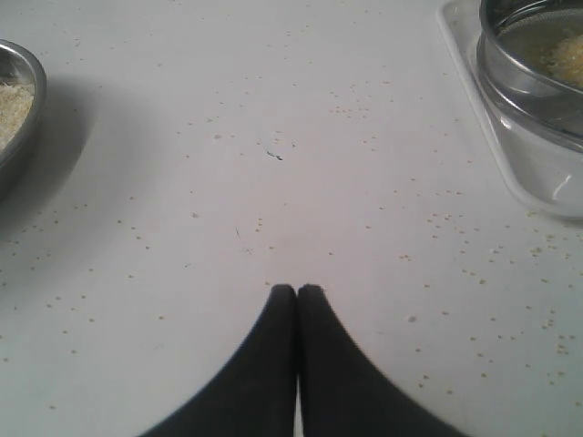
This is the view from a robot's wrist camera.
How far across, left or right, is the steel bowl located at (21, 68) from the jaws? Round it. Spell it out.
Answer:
twenty-two centimetres to the left
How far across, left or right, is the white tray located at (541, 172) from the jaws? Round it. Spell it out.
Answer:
sixteen centimetres to the right
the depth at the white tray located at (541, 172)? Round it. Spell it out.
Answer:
thirty centimetres
